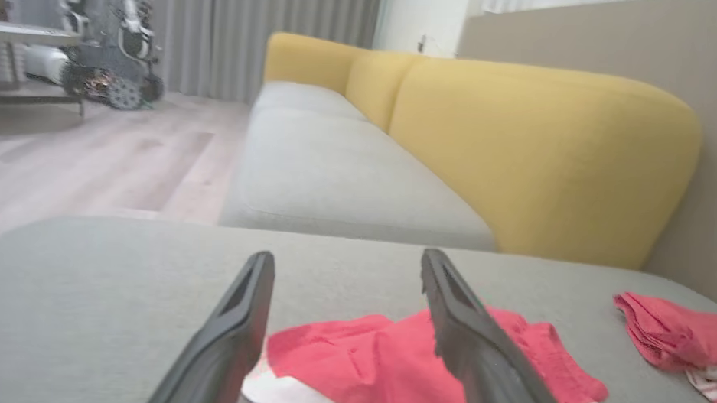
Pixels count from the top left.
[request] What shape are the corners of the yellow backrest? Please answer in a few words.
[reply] Smoothly rounded
[request] What is the depth value of the spot at 455,171 (m)? Answer in JSON.
[reply] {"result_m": 1.09}
[request] What is the distance between the camera and the garment seen at 360,373 (m)? Answer in JSON.
[reply] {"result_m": 0.26}
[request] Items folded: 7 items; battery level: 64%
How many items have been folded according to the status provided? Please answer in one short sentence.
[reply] According to the status, 7 items have been folded.
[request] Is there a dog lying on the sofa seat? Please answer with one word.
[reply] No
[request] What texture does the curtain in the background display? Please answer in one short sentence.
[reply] The curtain displays vertical folds.
